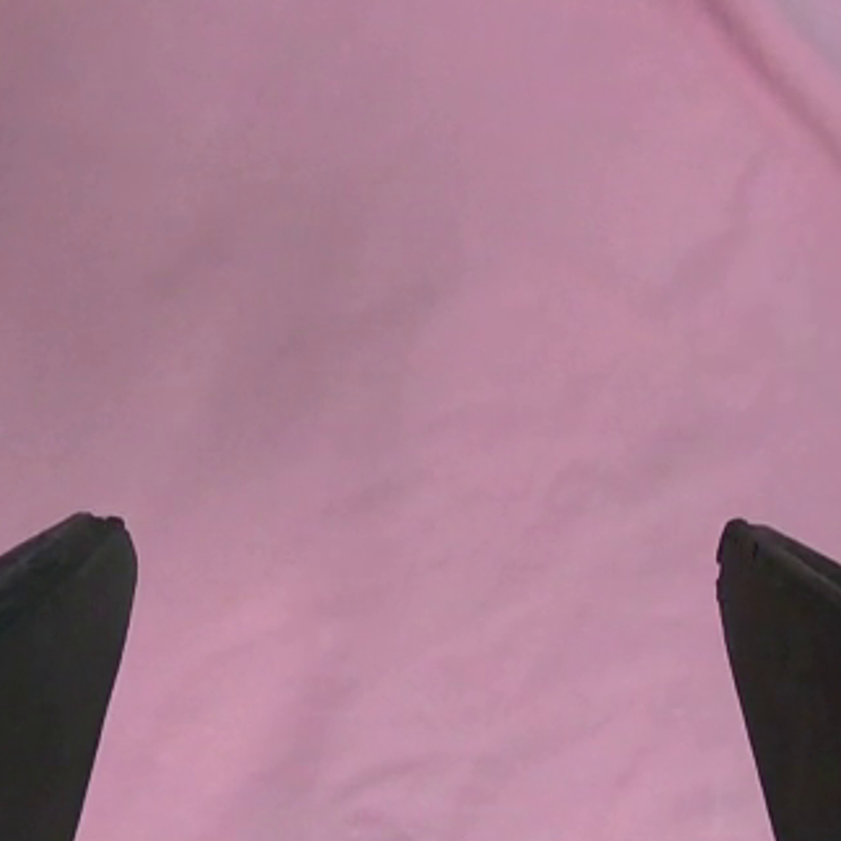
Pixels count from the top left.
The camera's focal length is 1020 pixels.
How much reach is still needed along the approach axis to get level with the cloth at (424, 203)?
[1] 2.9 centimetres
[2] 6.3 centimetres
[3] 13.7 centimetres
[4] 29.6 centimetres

3

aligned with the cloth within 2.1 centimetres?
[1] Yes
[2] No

2

